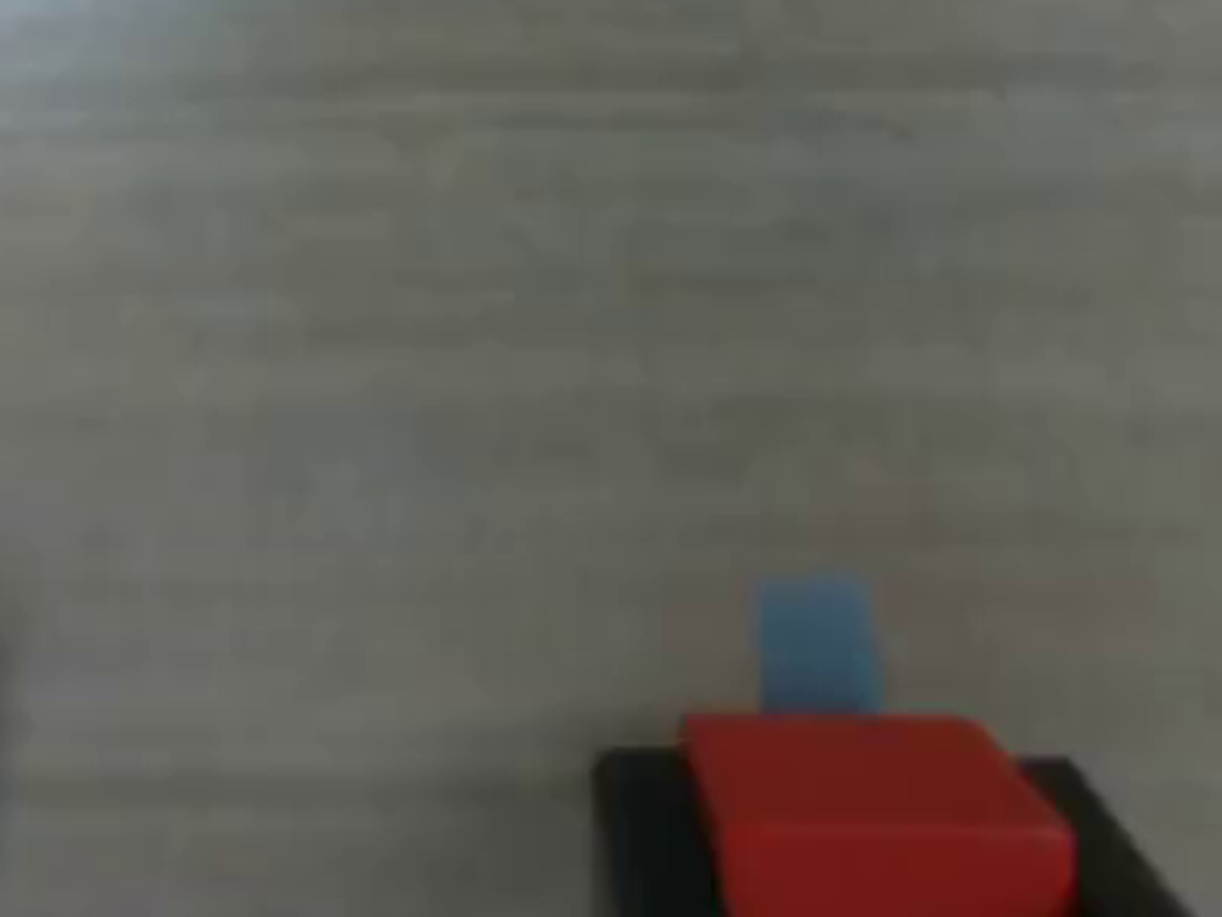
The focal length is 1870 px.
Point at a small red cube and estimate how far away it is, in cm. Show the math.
Pixel: (866, 832)
Endpoints: (712, 830), (1069, 830)
Size in the image = 1069 - 712 = 357 px
True size ≈ 2.5 cm
Depth = focal length · true size / size in the image = 1870 · 2.5 / 357 = 13.1 cm
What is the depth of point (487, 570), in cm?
17.4
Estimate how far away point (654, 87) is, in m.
0.169
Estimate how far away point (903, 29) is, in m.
0.167
